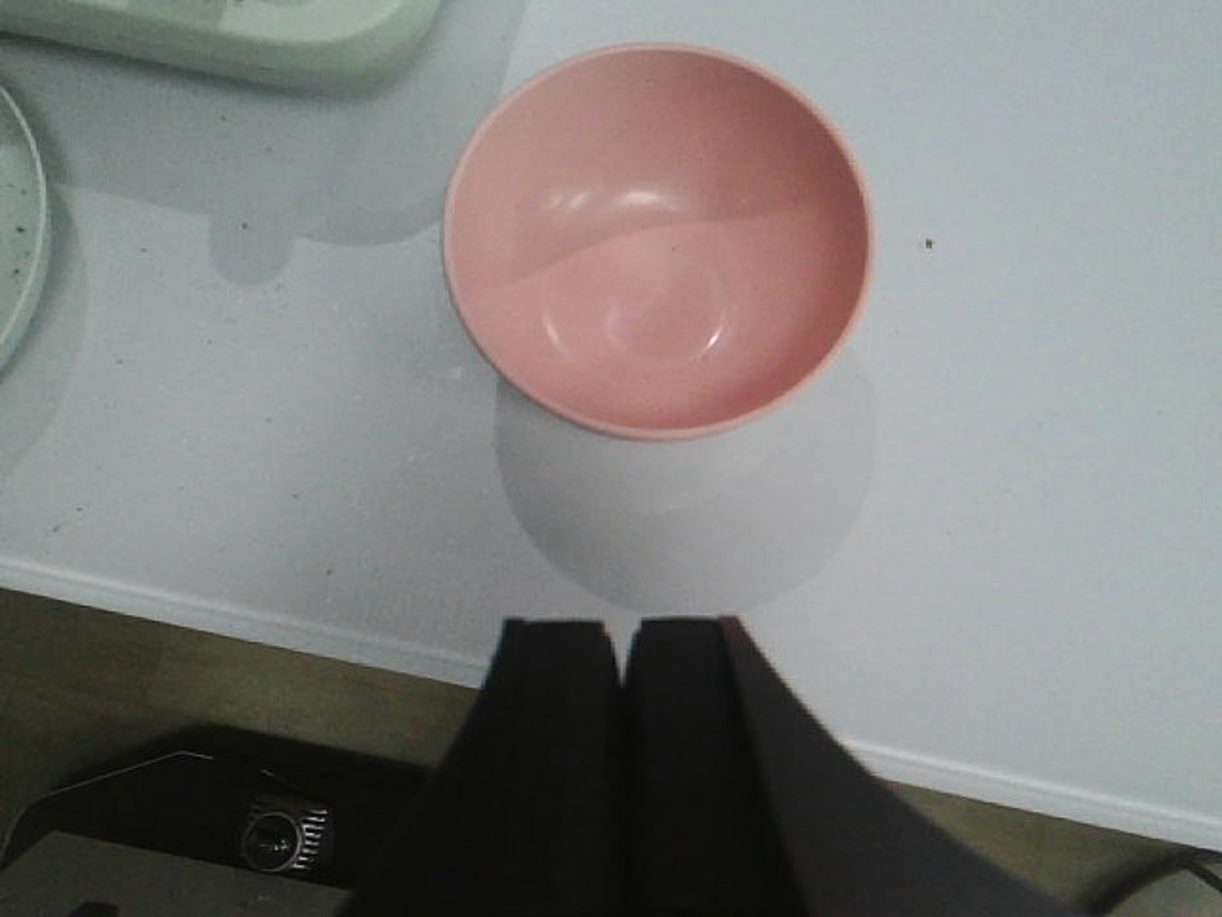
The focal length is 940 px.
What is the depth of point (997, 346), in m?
0.346
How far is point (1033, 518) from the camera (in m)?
0.330
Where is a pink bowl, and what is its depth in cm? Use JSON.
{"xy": [659, 218], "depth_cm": 34.7}
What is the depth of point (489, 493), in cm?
33.0
